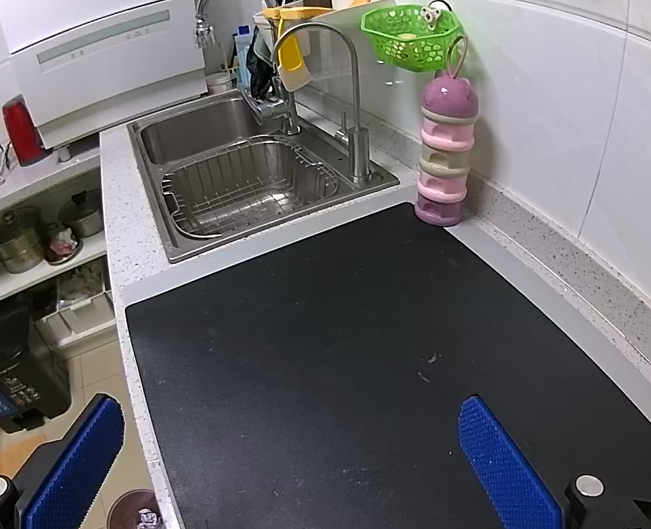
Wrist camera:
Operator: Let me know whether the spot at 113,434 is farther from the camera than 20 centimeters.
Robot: No
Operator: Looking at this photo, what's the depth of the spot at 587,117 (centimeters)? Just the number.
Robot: 37.8
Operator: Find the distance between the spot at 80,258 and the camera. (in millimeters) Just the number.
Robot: 1260
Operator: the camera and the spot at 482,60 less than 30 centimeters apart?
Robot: No
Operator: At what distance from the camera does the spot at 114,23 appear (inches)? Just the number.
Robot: 34.1
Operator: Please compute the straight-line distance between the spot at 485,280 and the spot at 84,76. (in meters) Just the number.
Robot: 1.116
